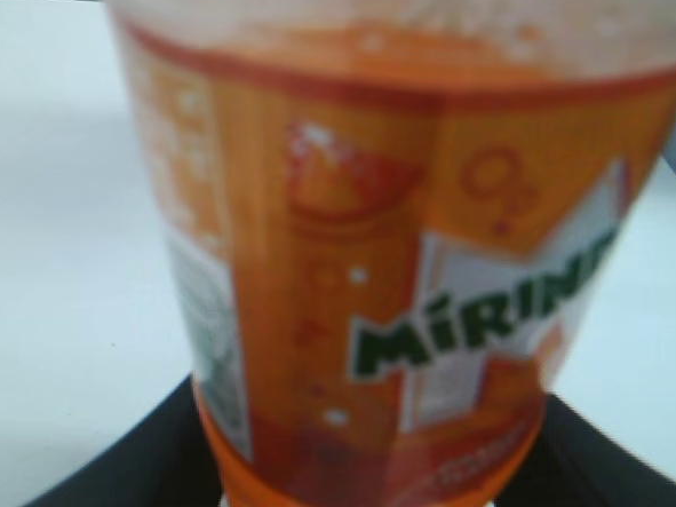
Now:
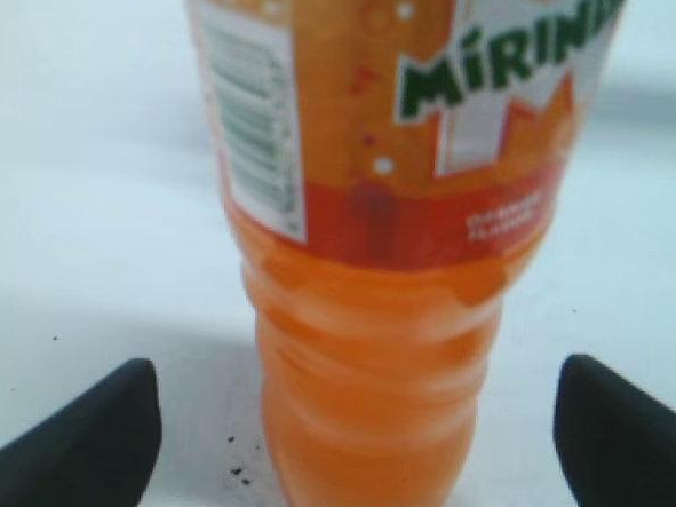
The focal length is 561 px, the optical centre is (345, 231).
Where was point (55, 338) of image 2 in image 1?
out of view
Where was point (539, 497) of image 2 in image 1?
out of view
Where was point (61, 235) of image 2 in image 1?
out of view
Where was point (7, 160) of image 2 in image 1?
out of view
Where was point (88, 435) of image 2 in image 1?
on the gripper
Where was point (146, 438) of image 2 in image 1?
on the gripper
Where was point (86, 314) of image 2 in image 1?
out of view
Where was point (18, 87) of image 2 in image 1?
out of view
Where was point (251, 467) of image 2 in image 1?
out of view
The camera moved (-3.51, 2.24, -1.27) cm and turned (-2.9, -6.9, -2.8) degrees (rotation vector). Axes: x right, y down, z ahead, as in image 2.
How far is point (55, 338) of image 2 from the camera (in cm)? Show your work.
In image 1: out of view, so can't triangulate
Estimated depth ≈ 20.0 cm
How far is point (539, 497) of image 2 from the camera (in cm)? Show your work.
In image 1: out of view, so can't triangulate
Estimated depth ≈ 16.5 cm
